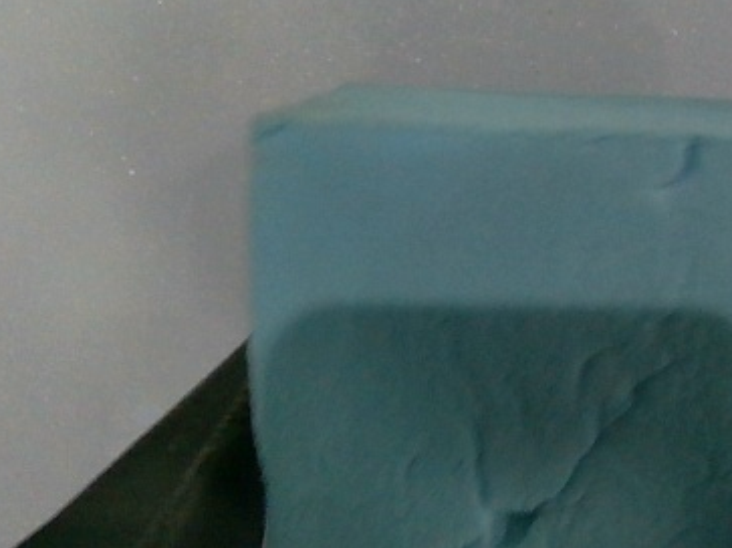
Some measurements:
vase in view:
False
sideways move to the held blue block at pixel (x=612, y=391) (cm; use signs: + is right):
0.5
